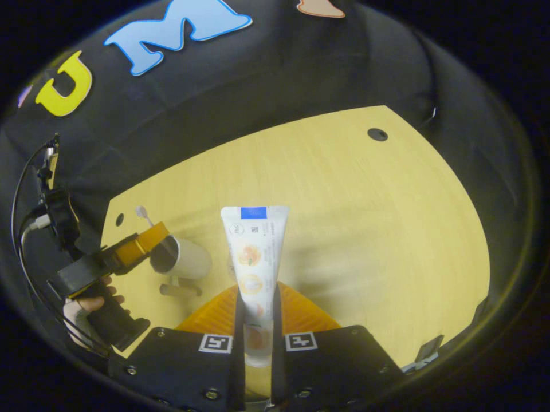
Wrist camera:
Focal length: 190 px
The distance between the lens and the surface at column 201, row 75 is 37.9 cm.
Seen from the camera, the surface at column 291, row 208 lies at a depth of 36.1 cm.
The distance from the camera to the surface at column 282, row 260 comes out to 30.8 cm.
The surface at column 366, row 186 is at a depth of 34.8 cm.
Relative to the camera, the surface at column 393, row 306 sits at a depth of 21.5 cm.
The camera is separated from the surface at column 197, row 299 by 29.5 cm.
